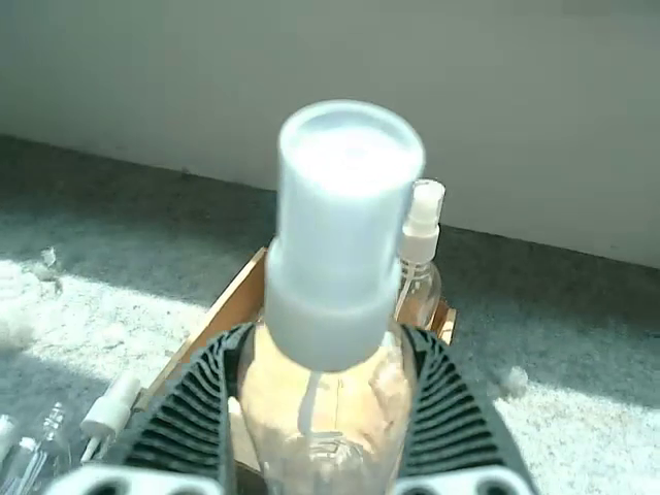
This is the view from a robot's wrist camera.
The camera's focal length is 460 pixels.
> Check whether the distance from the camera to pixel (203, 85) exceeds 190mm. True or false?
True.
> ok so pixel (135, 33) and pixel (210, 441), which one is further away from the camera in this shot
Pixel (135, 33).
> distance camera pixel (153, 359)
[mm]
323mm.
> How far off is pixel (45, 376) from whoever took this picture, in mm?
305mm.
> How far is pixel (239, 340) from where the picture was taken, in mm?
113mm.
> Depth reading at pixel (218, 83), in mm?
427mm.
> How much is the distance from pixel (135, 33) to pixel (153, 359), in mm?
287mm.
> Now find how far pixel (45, 376) is from pixel (210, 441). [mm]
282mm.
